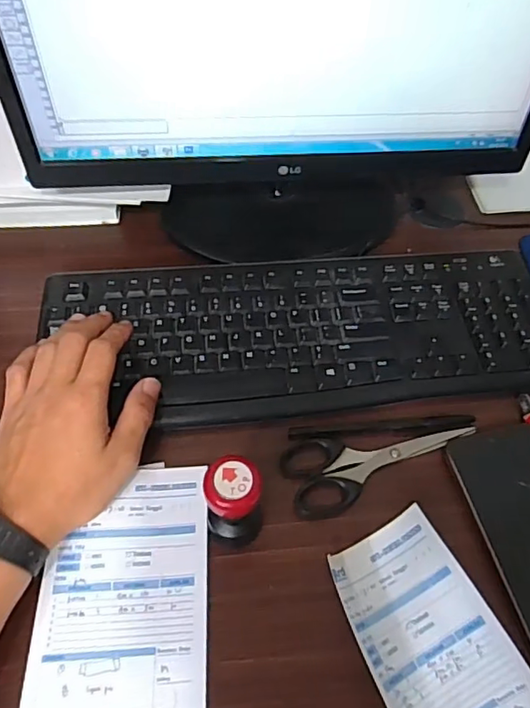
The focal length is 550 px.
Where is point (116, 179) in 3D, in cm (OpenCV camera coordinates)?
(-13.2, -15.7, 49.0)

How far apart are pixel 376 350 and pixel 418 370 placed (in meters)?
0.037

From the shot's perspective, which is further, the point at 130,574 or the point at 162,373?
the point at 162,373

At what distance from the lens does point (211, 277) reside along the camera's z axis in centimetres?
48.8

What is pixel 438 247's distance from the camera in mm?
537

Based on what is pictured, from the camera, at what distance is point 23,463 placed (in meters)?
0.358

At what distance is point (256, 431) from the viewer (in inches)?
16.81

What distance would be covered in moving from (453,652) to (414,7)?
0.476 m

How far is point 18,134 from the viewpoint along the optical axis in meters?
0.431

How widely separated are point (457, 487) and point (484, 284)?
19.6 centimetres

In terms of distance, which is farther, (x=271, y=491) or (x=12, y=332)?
(x=12, y=332)

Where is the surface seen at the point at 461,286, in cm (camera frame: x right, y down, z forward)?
(18.0, -6.2, 49.3)

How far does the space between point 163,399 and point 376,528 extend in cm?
18.4

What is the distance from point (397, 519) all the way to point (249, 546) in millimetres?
103

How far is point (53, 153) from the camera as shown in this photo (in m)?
0.445

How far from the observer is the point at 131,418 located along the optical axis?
1.272 feet

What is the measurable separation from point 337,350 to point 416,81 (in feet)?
0.790

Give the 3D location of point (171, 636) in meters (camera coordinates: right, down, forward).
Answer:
(-0.058, 0.175, 0.348)

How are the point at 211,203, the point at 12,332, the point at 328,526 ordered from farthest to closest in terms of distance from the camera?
the point at 211,203 > the point at 12,332 > the point at 328,526

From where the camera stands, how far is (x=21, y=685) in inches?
13.06

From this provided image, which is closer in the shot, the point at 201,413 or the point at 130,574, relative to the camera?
the point at 130,574

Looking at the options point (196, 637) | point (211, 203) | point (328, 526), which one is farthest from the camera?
point (211, 203)

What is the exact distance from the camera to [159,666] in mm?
339
